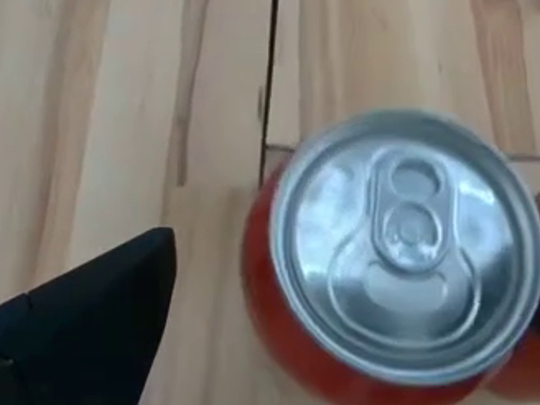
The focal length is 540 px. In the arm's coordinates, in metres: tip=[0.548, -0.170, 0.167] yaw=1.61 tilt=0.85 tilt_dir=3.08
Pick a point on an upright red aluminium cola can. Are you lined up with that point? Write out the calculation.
Upright red aluminium cola can: at (397, 265)
Spot straight below the gripper: (363, 244)
Error right in the picture ≈ 0.005 m
Error up in the picture ≈ -0.006 m
Picture right, in the arm's axes = (cos(yaw), sin(yaw)) = (cos(1.61), sin(1.61)) = (-0.039, 0.999)
Picture up, in the arm's axes = (-sin(yaw), cos(yaw)) = (-0.999, -0.039)
Move = error right × picture right + error up × picture up = 0.005 × (-0.039, 0.999) + (-0.006) × (-0.999, -0.039) = (0.006, 0.005) m
Goal = tip + move = (0.548, -0.170) + (0.006, 0.005) = (0.554, -0.165) m
Length of the move = √(0.006² + 0.005²) = 0.008 m
Lined up (within 0.02 m)? 0.008 < 0.02, so yes
